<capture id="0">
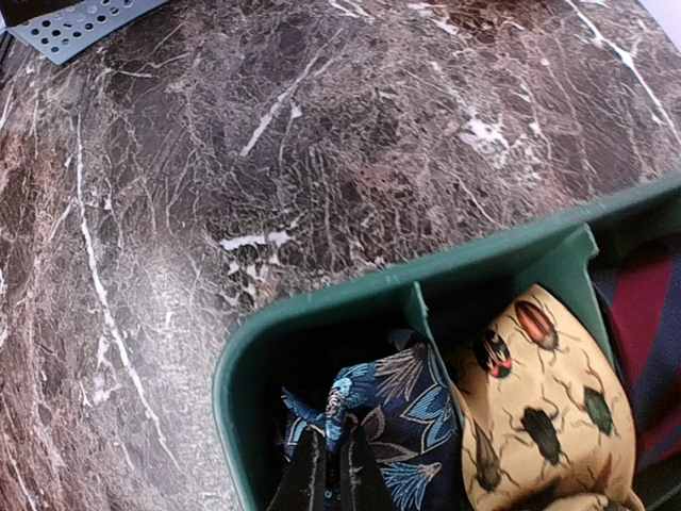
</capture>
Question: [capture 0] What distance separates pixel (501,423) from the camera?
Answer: That's 10.3 cm.

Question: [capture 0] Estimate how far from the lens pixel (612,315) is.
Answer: Roughly 9.2 cm.

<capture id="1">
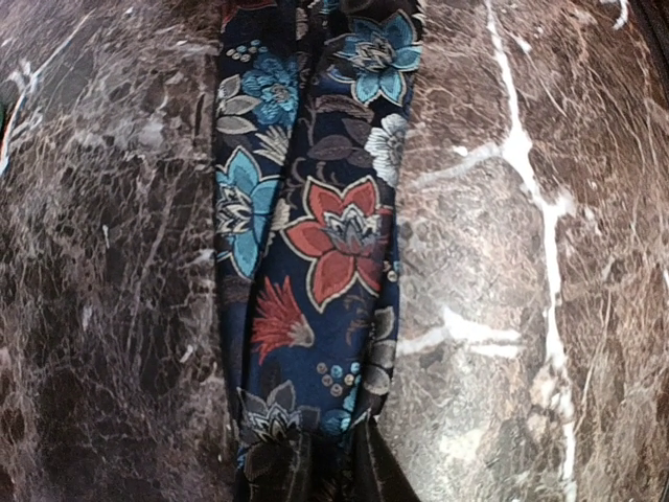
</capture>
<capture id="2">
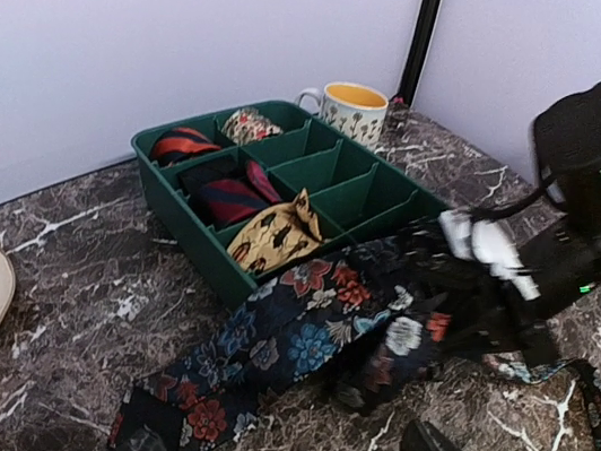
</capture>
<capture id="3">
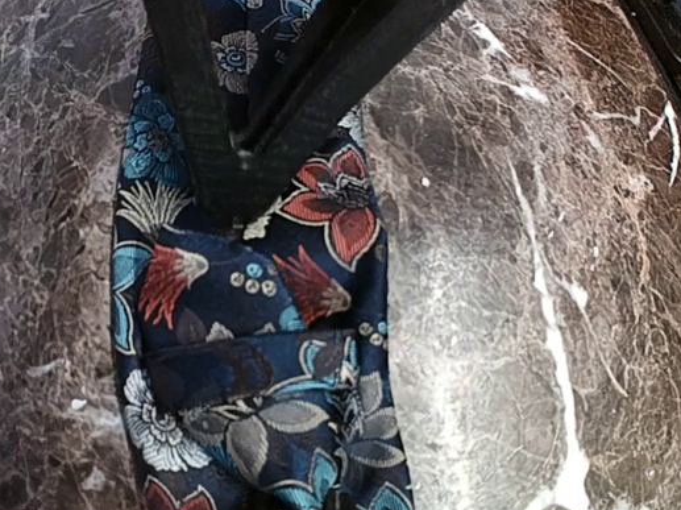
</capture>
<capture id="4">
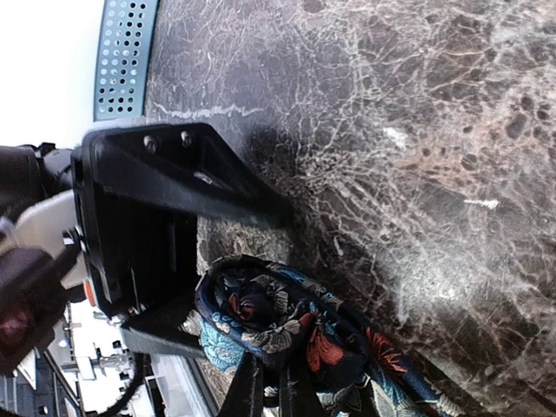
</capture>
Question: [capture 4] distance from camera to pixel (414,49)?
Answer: The depth is 6.4 cm.

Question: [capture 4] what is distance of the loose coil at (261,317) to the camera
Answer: It's about 8.7 cm away.

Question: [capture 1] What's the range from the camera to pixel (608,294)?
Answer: Estimated at 10.6 cm.

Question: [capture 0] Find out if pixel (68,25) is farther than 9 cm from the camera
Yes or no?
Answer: yes

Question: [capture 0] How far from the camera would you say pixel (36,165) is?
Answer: Its depth is about 23.8 cm.

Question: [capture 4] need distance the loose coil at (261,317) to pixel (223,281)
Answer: Best guess: 2.0 cm.

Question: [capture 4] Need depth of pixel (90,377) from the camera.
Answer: 263.2 cm from the camera.

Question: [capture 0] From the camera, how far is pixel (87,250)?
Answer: Depth: 20.9 cm.

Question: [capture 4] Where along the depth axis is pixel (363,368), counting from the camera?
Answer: It's about 7.2 cm away.

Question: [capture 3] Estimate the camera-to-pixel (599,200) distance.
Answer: Pixel (599,200) sits about 14.5 cm away.

